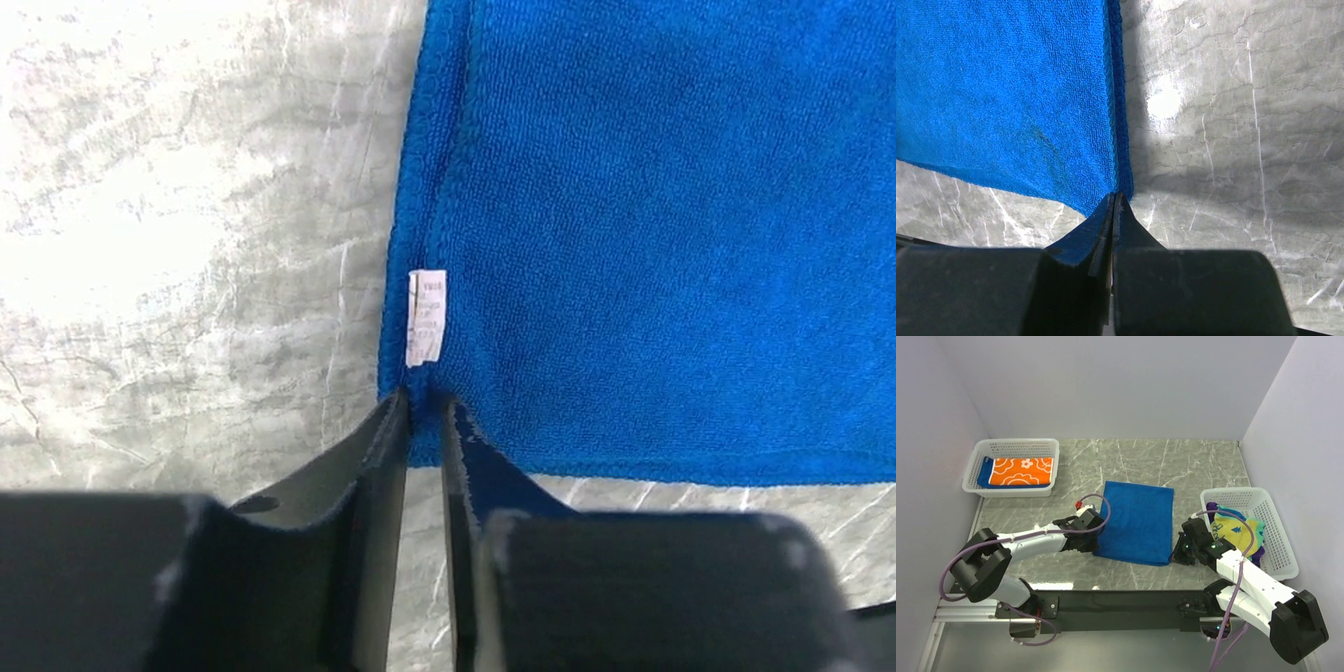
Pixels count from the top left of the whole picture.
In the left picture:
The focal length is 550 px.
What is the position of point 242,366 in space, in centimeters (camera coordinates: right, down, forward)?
(-5.2, 0.7, 14.1)

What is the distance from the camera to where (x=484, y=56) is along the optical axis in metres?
0.120

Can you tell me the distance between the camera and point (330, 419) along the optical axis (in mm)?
154

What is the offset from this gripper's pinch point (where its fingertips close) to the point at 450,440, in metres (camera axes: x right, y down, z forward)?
(0.007, 0.002, -0.041)

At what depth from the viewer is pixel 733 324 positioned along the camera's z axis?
0.548 ft

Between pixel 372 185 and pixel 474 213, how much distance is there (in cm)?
2.6

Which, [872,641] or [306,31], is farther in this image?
[872,641]

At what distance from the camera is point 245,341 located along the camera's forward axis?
138 millimetres

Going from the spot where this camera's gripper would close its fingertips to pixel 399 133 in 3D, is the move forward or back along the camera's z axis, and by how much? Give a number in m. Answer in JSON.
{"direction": "back", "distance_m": 0.024}

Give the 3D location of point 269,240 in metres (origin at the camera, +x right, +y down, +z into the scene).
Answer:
(-0.042, -0.023, 0.129)

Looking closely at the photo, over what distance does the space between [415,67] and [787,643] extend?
12.1cm

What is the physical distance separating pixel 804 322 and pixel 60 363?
21.1 cm

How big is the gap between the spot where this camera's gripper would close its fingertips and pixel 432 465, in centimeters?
2.6

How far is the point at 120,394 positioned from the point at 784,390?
0.202 metres

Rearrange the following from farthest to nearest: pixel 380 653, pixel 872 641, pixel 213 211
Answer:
pixel 872 641, pixel 213 211, pixel 380 653

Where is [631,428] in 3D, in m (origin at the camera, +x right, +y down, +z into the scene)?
(0.059, 0.028, 0.175)

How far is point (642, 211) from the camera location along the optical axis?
0.475ft

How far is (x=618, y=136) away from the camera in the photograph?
5.30 inches

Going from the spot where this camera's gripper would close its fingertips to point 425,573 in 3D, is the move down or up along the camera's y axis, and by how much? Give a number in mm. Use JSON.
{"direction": "down", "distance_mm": 63}

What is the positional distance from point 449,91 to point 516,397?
3.33 inches

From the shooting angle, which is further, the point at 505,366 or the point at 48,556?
the point at 505,366

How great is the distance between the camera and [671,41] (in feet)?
0.415

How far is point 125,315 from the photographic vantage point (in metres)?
0.129

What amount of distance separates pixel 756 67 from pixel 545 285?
2.90 inches

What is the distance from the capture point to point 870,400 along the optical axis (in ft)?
0.636

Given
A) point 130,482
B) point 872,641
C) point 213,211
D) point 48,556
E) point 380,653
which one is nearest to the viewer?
point 48,556
